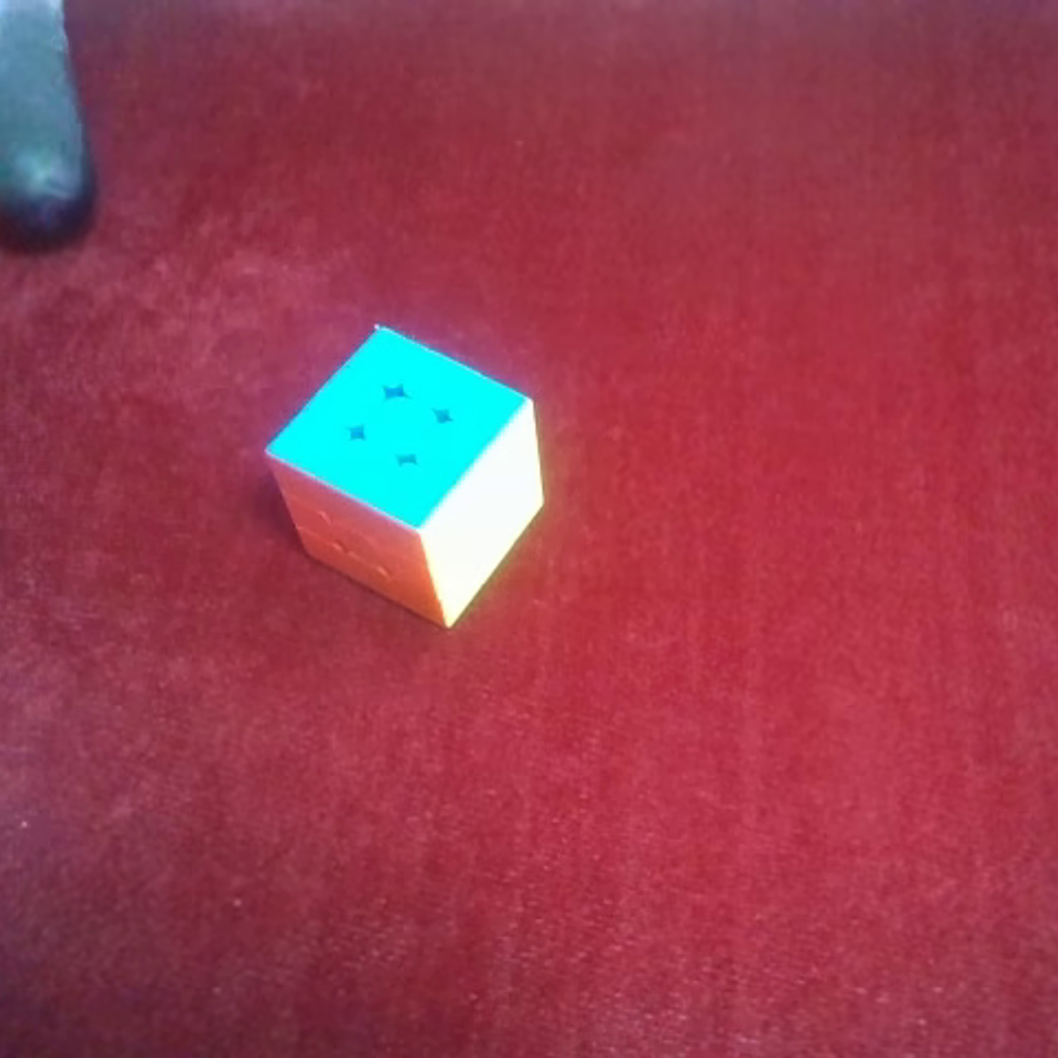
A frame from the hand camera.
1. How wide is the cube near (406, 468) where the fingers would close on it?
7.8 cm, roughly.
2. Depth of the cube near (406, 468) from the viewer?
It's about 38.0 cm away.
